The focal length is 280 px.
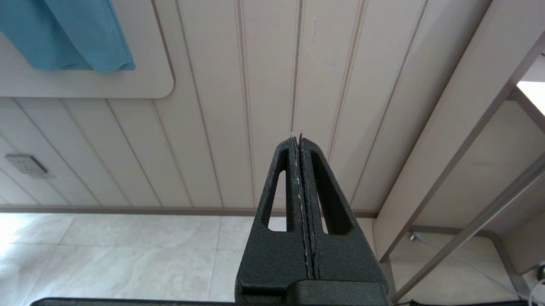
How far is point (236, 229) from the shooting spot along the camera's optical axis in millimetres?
1006

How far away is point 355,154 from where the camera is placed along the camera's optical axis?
811mm

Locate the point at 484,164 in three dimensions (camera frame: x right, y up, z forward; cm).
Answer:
(58.4, -2.2, 75.9)

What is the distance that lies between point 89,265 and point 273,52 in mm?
906

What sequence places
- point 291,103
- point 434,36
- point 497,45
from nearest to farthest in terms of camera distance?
point 497,45 → point 434,36 → point 291,103

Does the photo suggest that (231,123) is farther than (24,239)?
No

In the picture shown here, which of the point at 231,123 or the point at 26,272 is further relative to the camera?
the point at 26,272

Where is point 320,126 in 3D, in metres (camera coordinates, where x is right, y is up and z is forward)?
(0.126, 0.082, 0.733)

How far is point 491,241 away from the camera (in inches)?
39.05

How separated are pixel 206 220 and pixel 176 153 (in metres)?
0.328

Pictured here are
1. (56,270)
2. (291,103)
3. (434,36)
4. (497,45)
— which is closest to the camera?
(497,45)

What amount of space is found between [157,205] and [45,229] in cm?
41.9

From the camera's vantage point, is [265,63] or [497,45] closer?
[497,45]

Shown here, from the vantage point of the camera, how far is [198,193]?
0.959 m

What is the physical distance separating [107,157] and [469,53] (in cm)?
94.7

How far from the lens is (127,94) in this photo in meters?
0.640

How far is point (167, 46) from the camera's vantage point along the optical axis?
22.60 inches

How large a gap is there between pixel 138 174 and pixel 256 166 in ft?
1.245

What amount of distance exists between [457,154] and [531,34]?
0.231 meters

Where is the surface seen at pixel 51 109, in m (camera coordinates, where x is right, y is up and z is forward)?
(-0.555, 0.119, 0.687)

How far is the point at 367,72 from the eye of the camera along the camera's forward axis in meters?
0.616

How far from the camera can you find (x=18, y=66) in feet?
1.922

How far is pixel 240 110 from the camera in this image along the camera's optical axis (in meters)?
0.697
